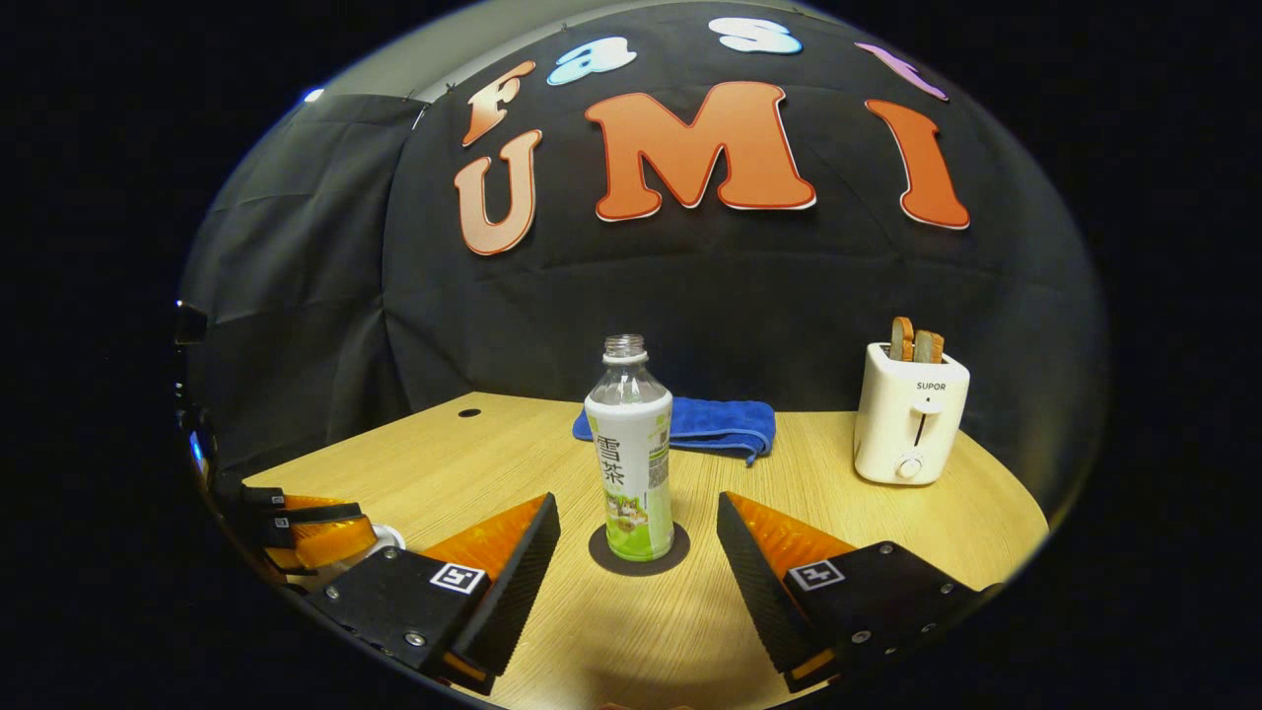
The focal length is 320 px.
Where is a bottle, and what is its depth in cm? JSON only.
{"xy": [628, 402], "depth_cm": 18.3}
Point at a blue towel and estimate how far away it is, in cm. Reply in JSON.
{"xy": [712, 425], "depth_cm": 41.6}
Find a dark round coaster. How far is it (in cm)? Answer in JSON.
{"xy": [619, 565], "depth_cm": 21.9}
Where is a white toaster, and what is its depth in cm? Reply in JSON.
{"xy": [891, 432], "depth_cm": 24.9}
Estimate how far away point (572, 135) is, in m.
0.452
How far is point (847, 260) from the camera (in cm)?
36.4
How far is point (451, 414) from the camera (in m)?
0.599
